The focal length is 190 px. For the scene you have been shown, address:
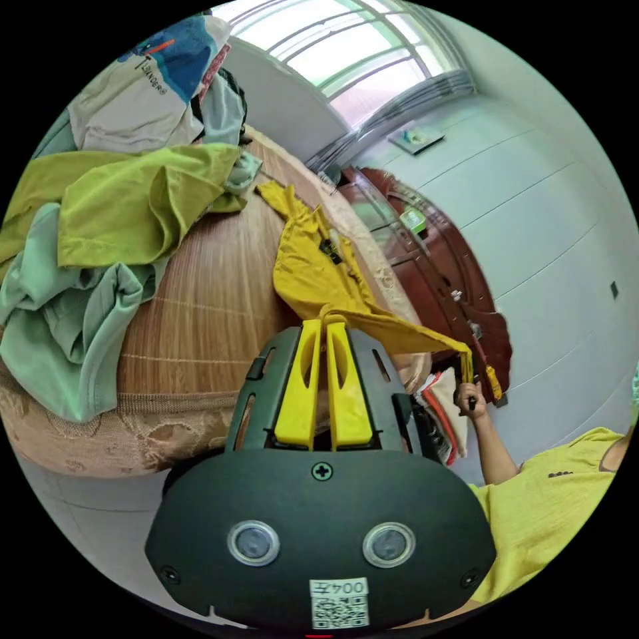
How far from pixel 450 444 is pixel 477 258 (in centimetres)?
154.4

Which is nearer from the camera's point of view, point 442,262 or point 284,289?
point 284,289

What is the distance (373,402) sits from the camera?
0.07 metres

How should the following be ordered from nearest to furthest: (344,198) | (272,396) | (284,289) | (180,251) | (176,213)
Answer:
(272,396) < (176,213) < (180,251) < (284,289) < (344,198)

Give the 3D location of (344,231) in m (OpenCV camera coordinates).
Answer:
(0.153, -0.707, 1.311)

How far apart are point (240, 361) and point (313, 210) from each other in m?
1.02

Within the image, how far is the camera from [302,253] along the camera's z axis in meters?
0.61

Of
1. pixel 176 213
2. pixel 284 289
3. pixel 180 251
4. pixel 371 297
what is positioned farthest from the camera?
pixel 371 297

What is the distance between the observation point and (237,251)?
0.38 meters

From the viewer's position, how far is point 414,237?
58.00 inches

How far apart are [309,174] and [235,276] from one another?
6.003 feet

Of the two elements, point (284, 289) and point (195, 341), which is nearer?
point (195, 341)

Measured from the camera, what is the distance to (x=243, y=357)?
28.1 centimetres

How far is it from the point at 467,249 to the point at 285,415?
1937 mm

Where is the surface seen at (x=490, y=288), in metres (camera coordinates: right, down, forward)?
(1.448, -0.323, 1.222)

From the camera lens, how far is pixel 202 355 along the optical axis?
8.98 inches

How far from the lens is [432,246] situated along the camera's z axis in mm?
1488

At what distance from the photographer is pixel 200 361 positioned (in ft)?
0.73

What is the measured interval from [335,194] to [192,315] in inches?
87.48

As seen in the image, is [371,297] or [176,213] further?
[371,297]

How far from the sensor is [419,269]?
1.38 metres

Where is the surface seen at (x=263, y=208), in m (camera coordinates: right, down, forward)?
(-0.214, -0.414, 0.565)

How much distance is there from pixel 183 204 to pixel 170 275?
113 mm
